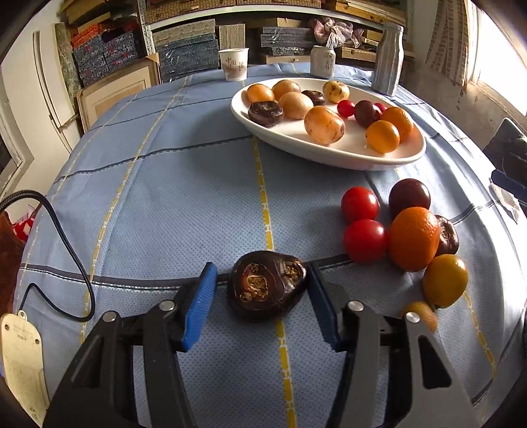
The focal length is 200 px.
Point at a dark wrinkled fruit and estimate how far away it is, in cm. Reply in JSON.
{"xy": [266, 284], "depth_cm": 10.1}
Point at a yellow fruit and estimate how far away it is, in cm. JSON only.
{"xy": [421, 308], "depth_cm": 8.2}
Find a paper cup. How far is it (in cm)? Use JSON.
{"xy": [233, 60], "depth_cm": 35.7}
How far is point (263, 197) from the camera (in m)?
0.170
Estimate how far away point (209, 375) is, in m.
0.088
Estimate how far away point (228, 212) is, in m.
0.161
